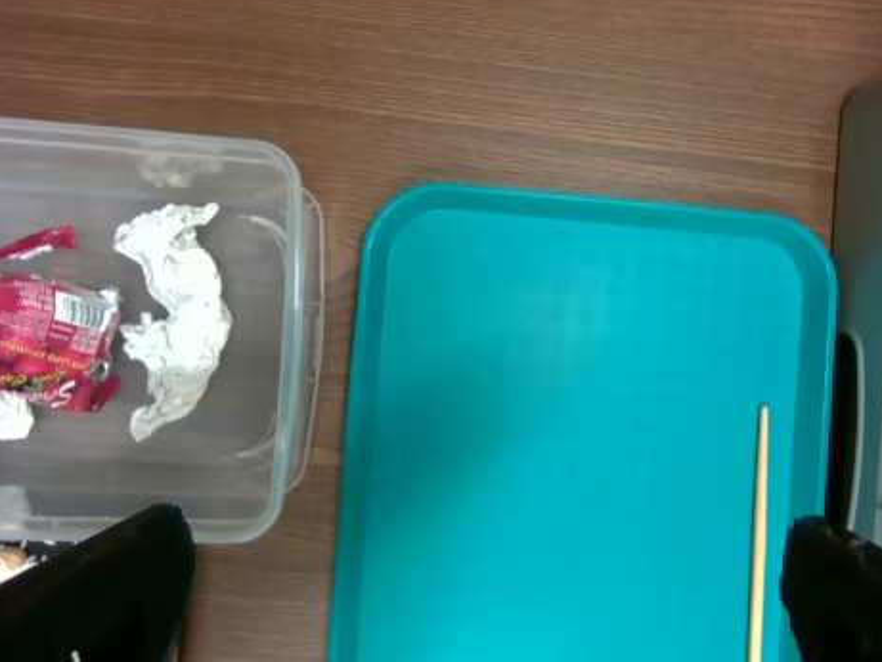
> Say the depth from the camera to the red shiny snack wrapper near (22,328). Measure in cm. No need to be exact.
35
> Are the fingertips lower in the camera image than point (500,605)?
no
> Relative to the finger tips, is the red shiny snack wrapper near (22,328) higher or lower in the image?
higher
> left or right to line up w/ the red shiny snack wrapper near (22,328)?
left
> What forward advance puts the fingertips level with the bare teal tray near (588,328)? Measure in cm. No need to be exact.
29
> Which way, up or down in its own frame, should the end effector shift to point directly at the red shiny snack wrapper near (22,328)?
down
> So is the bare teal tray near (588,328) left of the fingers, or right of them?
right
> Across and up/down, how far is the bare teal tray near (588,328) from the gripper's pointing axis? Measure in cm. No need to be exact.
right 6 and down 11
